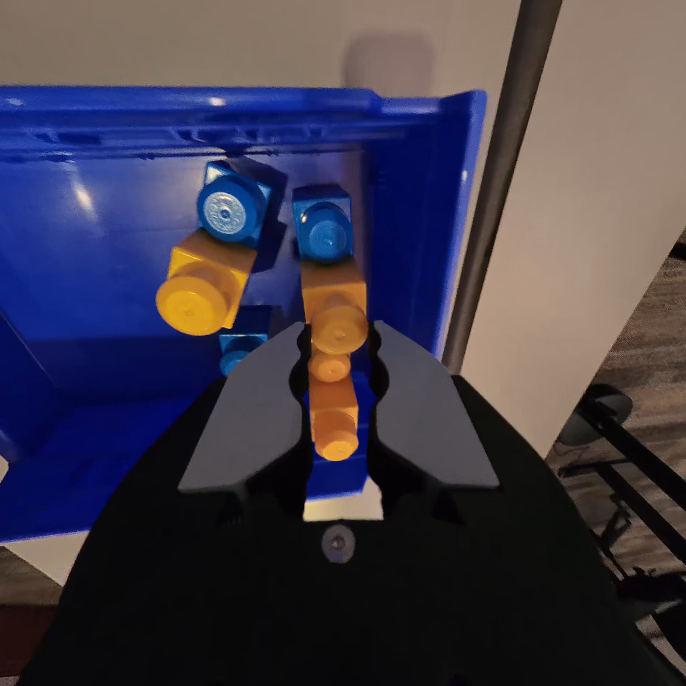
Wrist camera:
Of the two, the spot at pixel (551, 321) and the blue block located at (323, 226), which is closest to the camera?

the blue block located at (323, 226)

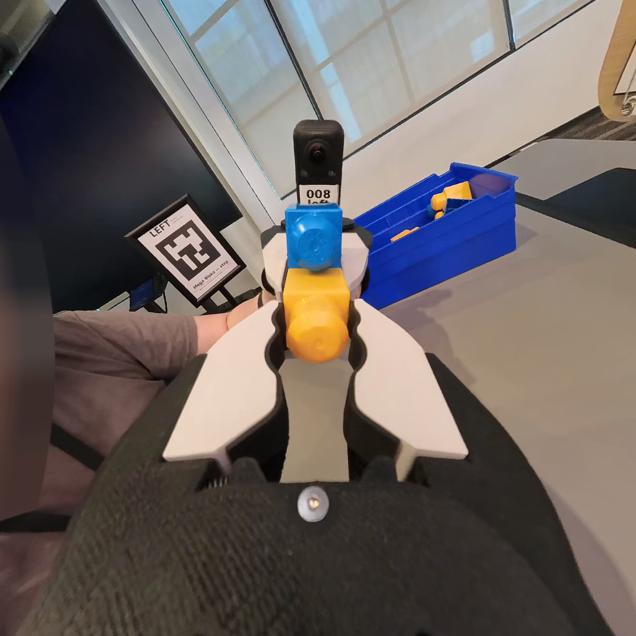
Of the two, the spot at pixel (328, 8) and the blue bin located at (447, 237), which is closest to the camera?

the blue bin located at (447, 237)

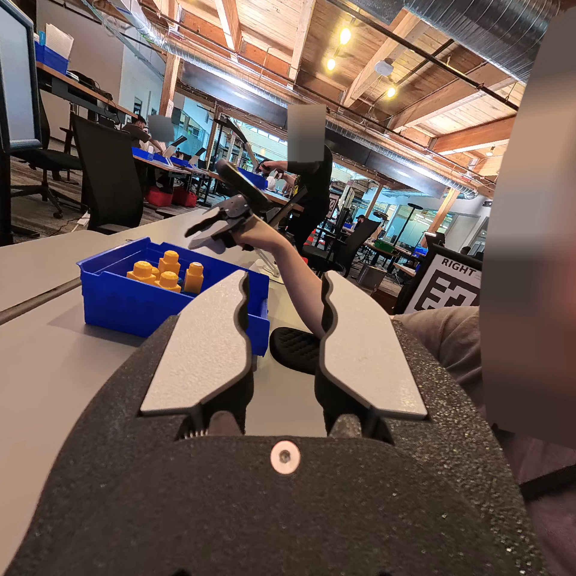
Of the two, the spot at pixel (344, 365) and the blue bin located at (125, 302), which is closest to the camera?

the spot at pixel (344, 365)

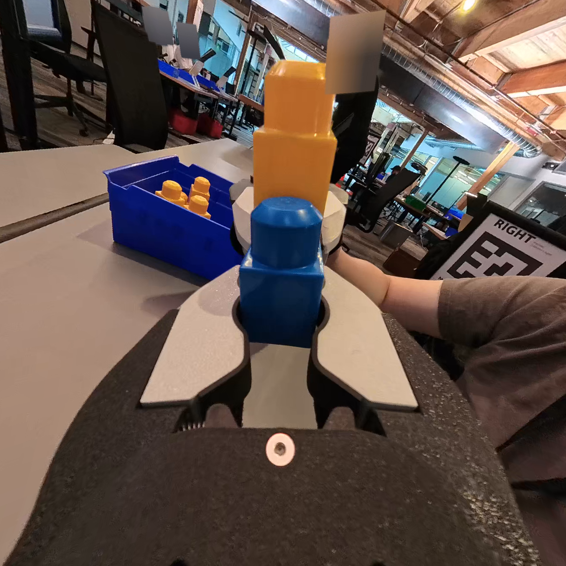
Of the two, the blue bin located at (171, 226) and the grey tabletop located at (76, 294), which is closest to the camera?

the grey tabletop

